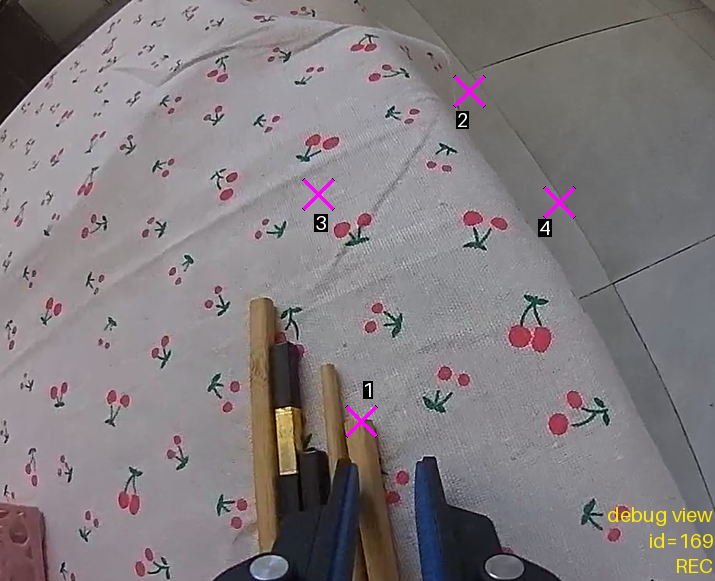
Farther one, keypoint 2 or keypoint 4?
Keypoint 2.
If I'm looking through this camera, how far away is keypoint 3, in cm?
17.2 centimetres.
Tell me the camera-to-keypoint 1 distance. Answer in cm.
13.2 centimetres.
